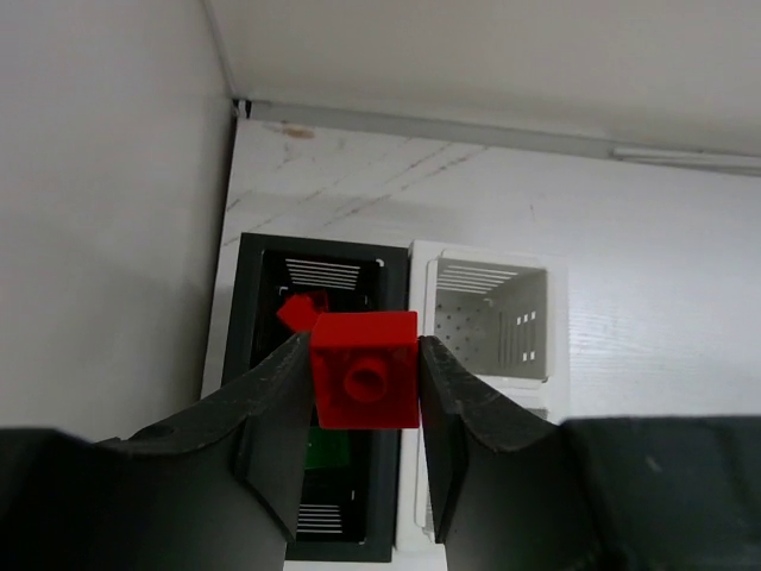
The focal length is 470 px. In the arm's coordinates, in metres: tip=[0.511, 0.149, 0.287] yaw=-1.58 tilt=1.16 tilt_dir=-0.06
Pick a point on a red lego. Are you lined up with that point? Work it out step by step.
Red lego: at (363, 351)
Spot straight below the gripper: (365, 342)
Gap right in the picture ≈ -0.002 m
Gap up in the picture ≈ -0.005 m
Picture right, in the arm's axes = (cos(yaw), sin(yaw)) = (cos(-1.58), sin(-1.58)) = (-0.009, -1.000)
Picture up, in the arm's axes = (-sin(yaw), cos(yaw)) = (1.000, -0.009)
Move = gap right · picture right + gap up · picture up = -0.002 · (-0.009, -1.000) + (-0.005) · (1.000, -0.009) = (-0.005, 0.002) m
New position = tip + move = (0.511, 0.149) + (-0.005, 0.002) = (0.506, 0.151) m
Length of the move = √((-0.005)² + 0.002²) = 0.005 m
Lined up (within 0.02 m)? 0.005 < 0.02, so yes
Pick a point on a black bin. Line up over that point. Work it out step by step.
Black bin: at (347, 529)
Spot straight below the gripper: (365, 342)
Gap right in the picture ≈ 0.003 m
Gap up in the picture ≈ -0.089 m
Picture right, in the arm's axes = (cos(yaw), sin(yaw)) = (cos(-1.58), sin(-1.58)) = (-0.009, -1.000)
Picture up, in the arm's axes = (-sin(yaw), cos(yaw)) = (1.000, -0.009)
Move = gap right · picture right + gap up · picture up = 0.003 · (-0.009, -1.000) + (-0.089) · (1.000, -0.009) = (-0.089, -0.002) m
New position = tip + move = (0.511, 0.149) + (-0.089, -0.002) = (0.422, 0.147) m
Length of the move = √((-0.089)² + (-0.002)²) = 0.089 m
Lined up before the move (within 0.02 m)? 0.089 ≥ 0.02, so no
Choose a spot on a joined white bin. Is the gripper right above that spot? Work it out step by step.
Joined white bin: at (495, 306)
Spot straight below the gripper: (365, 342)
Gap right in the picture ≈ 0.130 m
Gap up in the picture ≈ 0.071 m
Picture right, in the arm's axes = (cos(yaw), sin(yaw)) = (cos(-1.58), sin(-1.58)) = (-0.009, -1.000)
Picture up, in the arm's axes = (-sin(yaw), cos(yaw)) = (1.000, -0.009)
Move = gap right · picture right + gap up · picture up = 0.130 · (-0.009, -1.000) + 0.071 · (1.000, -0.009) = (0.070, -0.131) m
New position = tip + move = (0.511, 0.149) + (0.070, -0.131) = (0.581, 0.018) m
Length of the move = √(0.070² + (-0.131)²) = 0.149 m
Lined up (within 0.02 m)? 0.149 ≥ 0.02, so no
